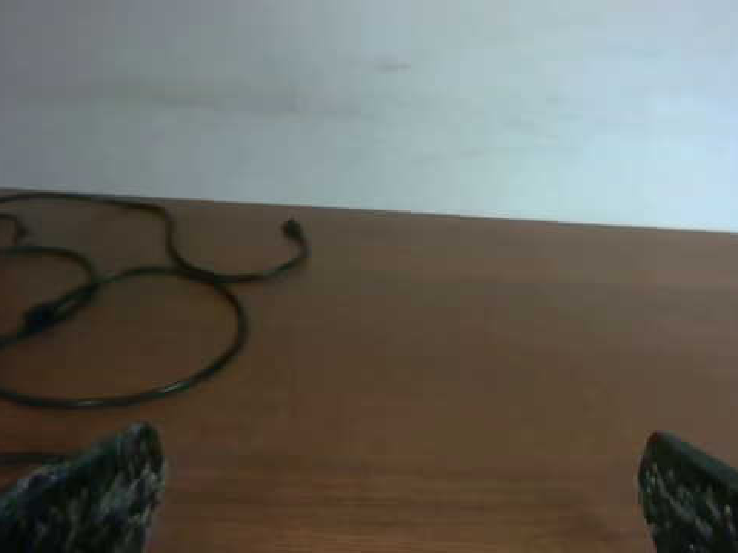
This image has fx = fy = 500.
The spot at pixel <400, 407> or the spot at pixel <220, 45>: which one is farther away from the camera?
Answer:
the spot at pixel <220, 45>
The spot at pixel <706, 137> or the spot at pixel <329, 367>: which one is farther away from the camera?
Answer:
the spot at pixel <706, 137>
The spot at pixel <328, 323> or the spot at pixel <389, 217>: which one is farther away from the camera?
Answer:
the spot at pixel <389, 217>
Estimate the camera's range to the spot at pixel <272, 351>. Use centimeters.
Answer:
38.8 centimeters
The spot at pixel <706, 137> to the spot at pixel <220, 45>, how far (centimeters)?
Answer:
55.9 centimeters
